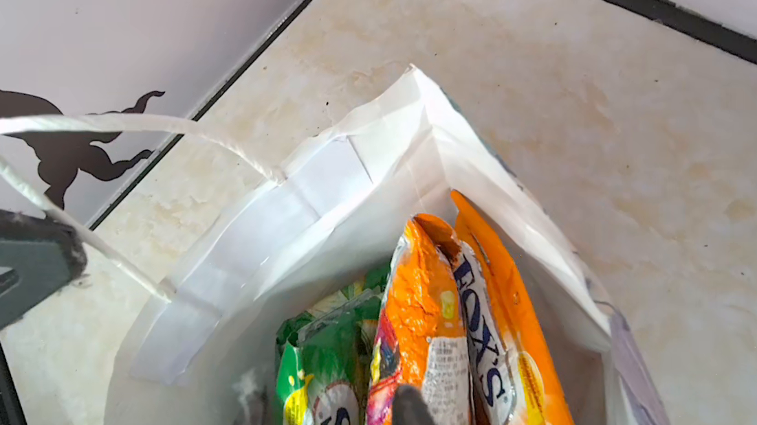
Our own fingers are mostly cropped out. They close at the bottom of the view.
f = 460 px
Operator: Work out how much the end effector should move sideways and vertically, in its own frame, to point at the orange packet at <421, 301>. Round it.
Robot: right 2 inches / down 2 inches
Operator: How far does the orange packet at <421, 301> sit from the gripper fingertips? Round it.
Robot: roughly 4 inches
